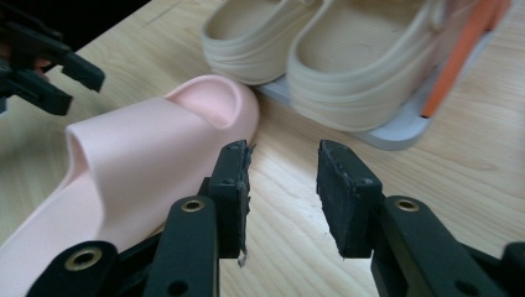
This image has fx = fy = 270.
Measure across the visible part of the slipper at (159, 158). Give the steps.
Physical size: about 20.2 cm
Edge pixels: (27, 218), (258, 115)
Size in pixels = sqrt((258 - 27)^2 + (218 - 115)^2) = 253 px
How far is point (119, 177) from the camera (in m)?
0.17
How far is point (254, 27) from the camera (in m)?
0.22
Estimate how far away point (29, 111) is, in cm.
37.7
